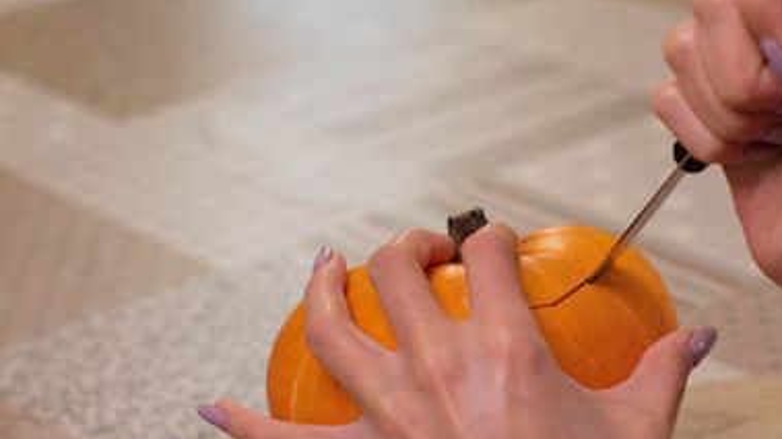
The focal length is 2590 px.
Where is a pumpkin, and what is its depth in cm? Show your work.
Pixel: (558, 312)
Endpoints: (281, 419), (657, 275)
Size in the image = sqrt((657 - 281)^2 + (419 - 275)^2) = 403 px
Actual size: about 13.5 cm
Distance from the camera = focal length * actual size / size in the image = 2590 * 13.5 / 403 = 86.8 cm
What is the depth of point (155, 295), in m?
1.123
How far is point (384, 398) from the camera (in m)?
0.819
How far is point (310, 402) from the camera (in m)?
0.863
